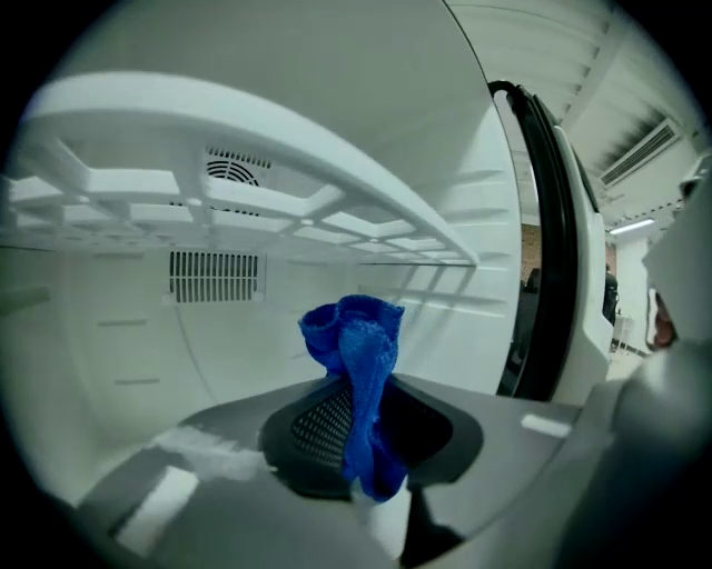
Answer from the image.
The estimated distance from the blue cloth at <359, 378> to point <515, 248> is 16 cm.
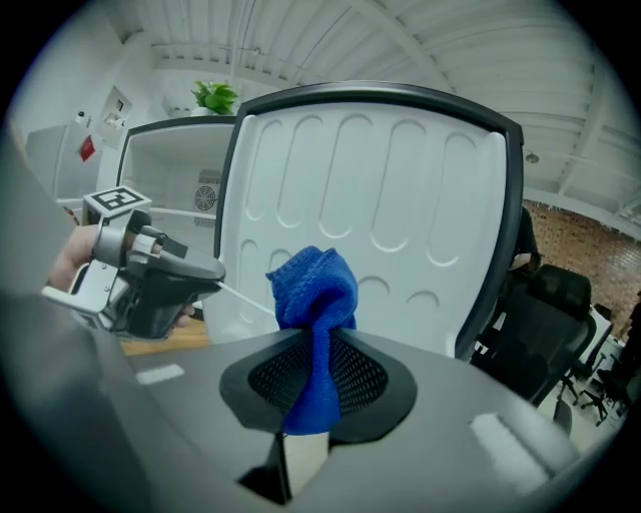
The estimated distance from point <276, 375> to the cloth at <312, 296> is 5 cm.
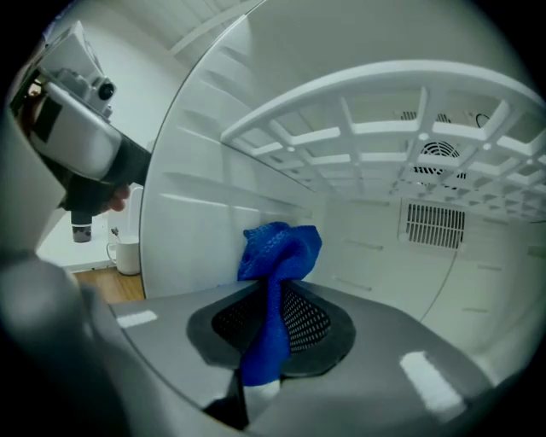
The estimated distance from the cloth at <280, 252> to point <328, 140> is 9 cm.
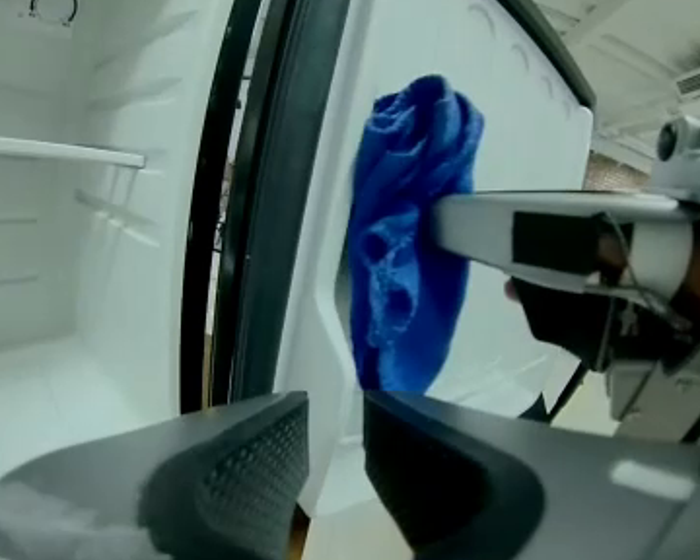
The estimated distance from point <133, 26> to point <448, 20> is 23 cm.
